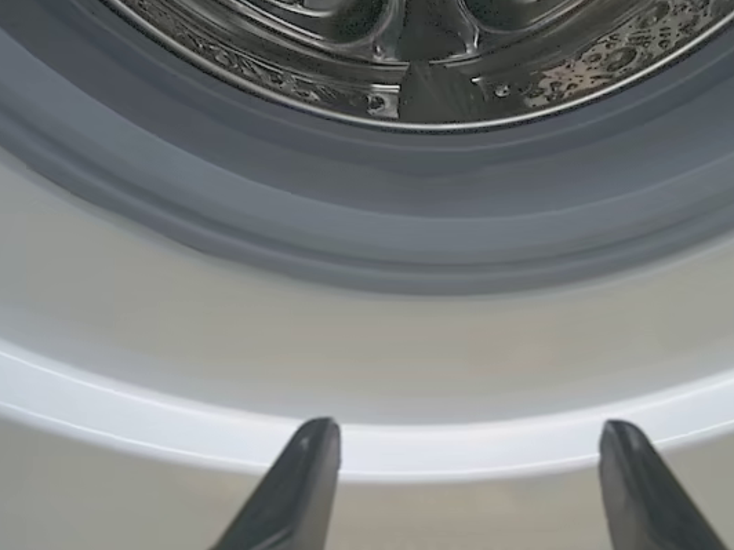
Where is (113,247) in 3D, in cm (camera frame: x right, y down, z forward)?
(-7.4, -0.7, 21.5)

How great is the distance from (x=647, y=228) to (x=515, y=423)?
9.8 centimetres

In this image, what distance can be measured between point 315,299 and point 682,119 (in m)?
0.13

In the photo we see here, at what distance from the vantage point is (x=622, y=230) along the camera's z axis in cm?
20.5

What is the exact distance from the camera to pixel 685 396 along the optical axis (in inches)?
9.62

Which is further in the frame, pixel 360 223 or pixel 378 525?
pixel 378 525

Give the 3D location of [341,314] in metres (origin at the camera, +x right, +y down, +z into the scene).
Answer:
(-0.008, 0.014, 0.231)

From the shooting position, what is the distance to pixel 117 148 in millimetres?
194

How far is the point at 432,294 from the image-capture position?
219 millimetres

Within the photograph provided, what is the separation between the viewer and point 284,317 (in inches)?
9.14

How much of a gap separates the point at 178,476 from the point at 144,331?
0.191ft

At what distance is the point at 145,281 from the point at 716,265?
18.0 centimetres

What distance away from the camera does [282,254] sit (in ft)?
0.69

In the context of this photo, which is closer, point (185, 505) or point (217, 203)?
point (217, 203)

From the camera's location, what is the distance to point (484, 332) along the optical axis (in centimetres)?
23.3

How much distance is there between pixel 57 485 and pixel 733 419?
0.26m

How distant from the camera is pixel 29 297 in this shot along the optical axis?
0.23 m

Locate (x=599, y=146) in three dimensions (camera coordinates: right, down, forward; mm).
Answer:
(75, -41, 216)

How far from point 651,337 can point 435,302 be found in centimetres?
7.9

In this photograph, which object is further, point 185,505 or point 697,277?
point 185,505

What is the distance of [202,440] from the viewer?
25.4 centimetres
